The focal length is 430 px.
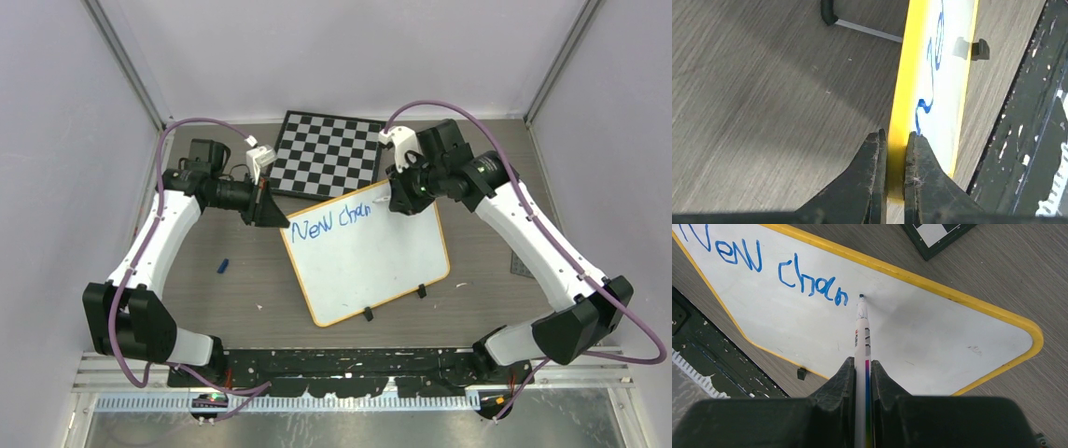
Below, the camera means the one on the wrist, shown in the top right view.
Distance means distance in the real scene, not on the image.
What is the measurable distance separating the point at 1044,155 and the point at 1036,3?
6.93 inches

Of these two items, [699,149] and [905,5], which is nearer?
[699,149]

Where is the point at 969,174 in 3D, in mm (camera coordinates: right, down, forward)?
(100, 62, 430)

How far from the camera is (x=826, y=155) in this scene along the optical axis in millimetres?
359

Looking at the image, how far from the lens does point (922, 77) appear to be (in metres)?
0.14

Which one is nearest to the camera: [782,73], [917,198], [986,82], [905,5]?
[917,198]

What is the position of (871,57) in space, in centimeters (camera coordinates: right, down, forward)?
(0.2, -4.8, 38.0)

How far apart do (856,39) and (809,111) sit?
0.07m

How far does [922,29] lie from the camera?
0.442ft

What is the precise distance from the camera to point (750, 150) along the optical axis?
0.33 m

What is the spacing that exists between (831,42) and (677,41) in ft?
0.38

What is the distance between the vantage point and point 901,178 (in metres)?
0.10

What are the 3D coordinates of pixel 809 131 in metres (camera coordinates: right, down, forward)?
(-0.048, 0.015, 0.353)

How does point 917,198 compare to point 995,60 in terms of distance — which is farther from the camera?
point 995,60

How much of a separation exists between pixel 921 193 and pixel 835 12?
0.29 m

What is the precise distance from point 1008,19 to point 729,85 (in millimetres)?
303

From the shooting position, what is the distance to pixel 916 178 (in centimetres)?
10.0

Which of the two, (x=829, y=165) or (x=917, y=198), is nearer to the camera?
(x=917, y=198)

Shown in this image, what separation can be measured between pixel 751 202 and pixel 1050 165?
1.094 feet

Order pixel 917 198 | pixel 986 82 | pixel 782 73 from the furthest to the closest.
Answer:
pixel 986 82 → pixel 782 73 → pixel 917 198

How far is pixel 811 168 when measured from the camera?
35.3cm

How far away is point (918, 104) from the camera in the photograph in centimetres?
14.3

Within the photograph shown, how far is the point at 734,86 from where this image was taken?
1.071 feet
